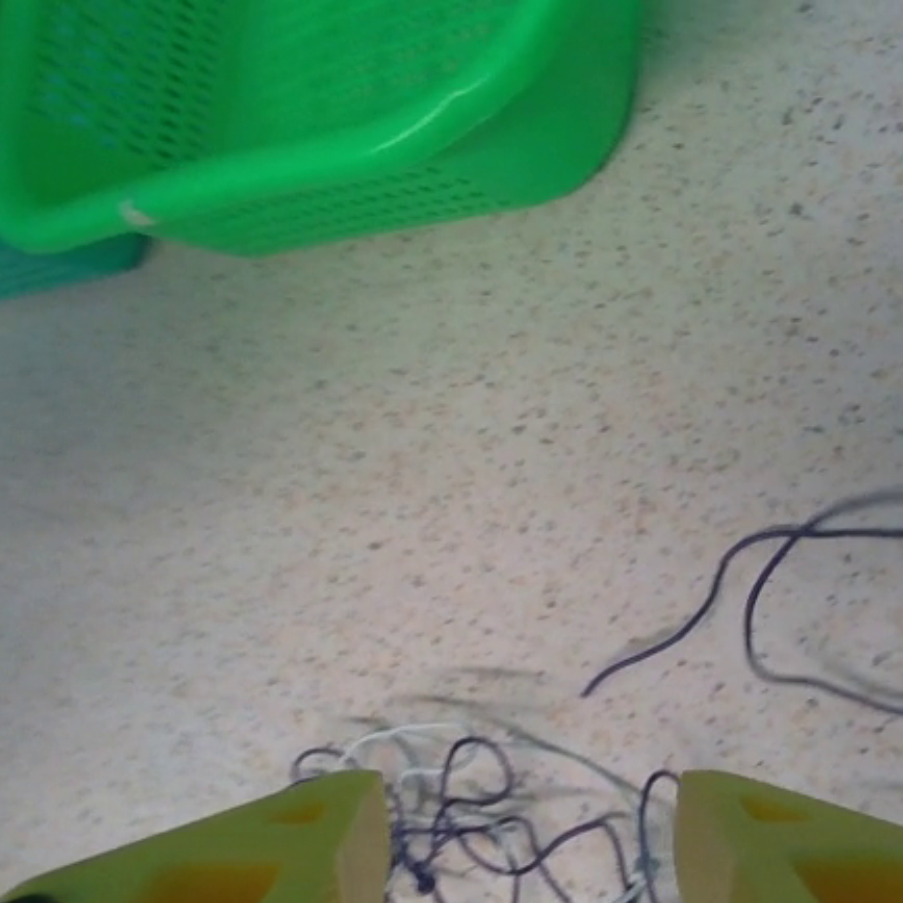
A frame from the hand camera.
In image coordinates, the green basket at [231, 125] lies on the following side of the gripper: left.
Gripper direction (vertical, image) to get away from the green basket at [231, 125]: down.
